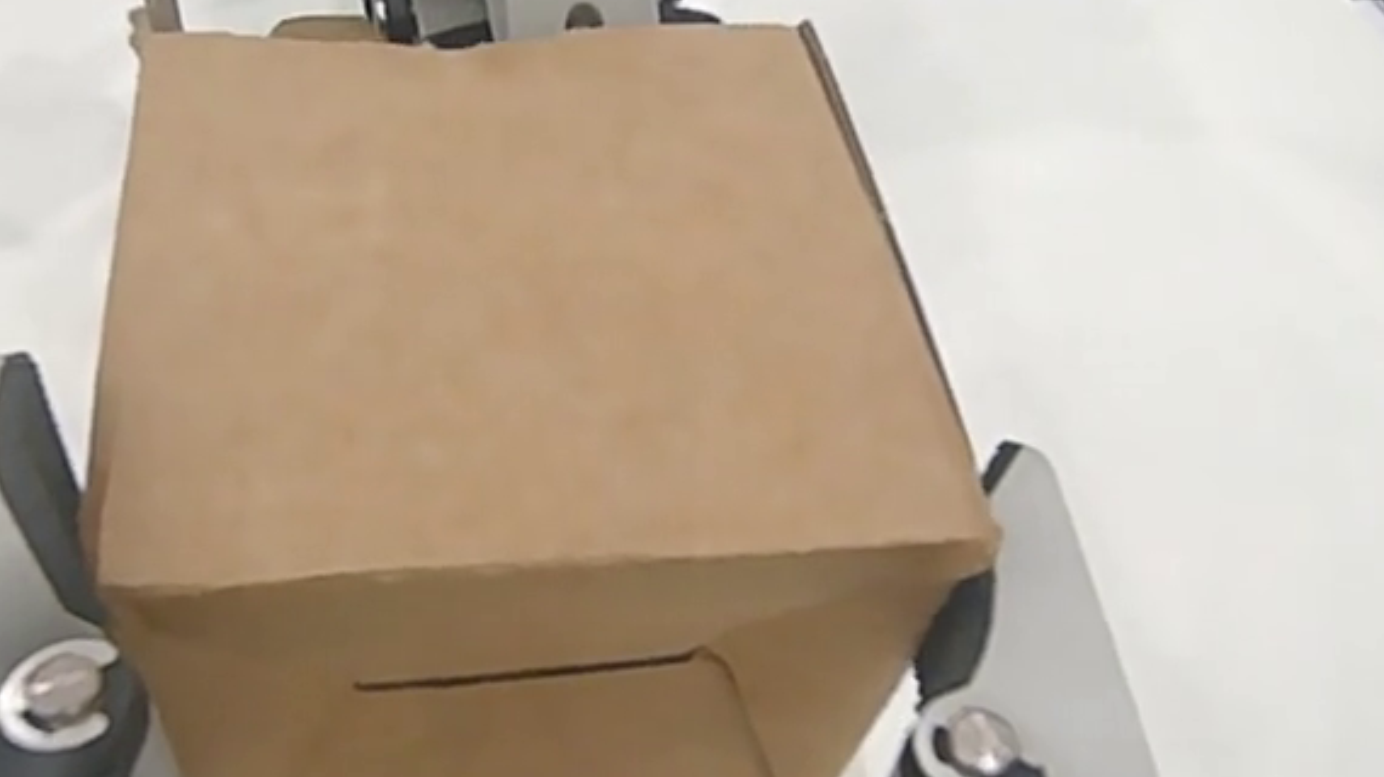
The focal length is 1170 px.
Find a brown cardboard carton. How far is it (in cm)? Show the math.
Pixel: (537, 494)
Endpoints: (89, 462), (968, 449)
Size in the image = sqrt((968 - 89)**2 + (462 - 449)**2) = 879 px
Real size ~ 8.1 cm
Distance from the camera = focal length * real size / size in the image = 1170 * 8.1 / 879 = 10.8 cm
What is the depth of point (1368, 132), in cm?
27.7
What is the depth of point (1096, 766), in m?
0.092
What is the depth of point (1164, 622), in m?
0.195
